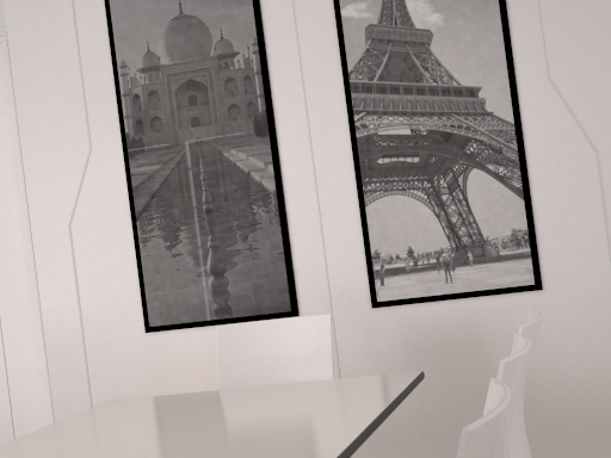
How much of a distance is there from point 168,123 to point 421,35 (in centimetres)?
129

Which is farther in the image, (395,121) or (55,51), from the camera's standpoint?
(55,51)

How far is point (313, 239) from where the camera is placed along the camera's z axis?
499cm

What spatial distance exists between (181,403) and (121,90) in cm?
206

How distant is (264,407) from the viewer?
3344 mm

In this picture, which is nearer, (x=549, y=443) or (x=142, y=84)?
(x=549, y=443)

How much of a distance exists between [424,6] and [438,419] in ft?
6.21

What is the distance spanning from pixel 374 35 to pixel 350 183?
69 centimetres

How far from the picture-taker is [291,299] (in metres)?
5.02

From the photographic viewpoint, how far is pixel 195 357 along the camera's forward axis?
5158mm

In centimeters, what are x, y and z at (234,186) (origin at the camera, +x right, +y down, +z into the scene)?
(-34, -20, 507)

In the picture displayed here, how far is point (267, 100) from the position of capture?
198 inches

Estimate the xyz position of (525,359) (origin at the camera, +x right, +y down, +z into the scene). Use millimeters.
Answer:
(496, 294, 2369)

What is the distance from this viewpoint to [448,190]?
480cm

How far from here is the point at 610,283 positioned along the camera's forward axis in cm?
465

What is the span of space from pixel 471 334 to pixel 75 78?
231cm

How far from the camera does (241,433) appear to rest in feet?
9.58

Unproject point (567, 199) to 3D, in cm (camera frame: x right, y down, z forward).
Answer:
(117, -13, 469)

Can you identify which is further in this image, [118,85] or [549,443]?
[118,85]

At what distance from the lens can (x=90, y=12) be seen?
5261 mm

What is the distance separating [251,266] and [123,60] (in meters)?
1.20
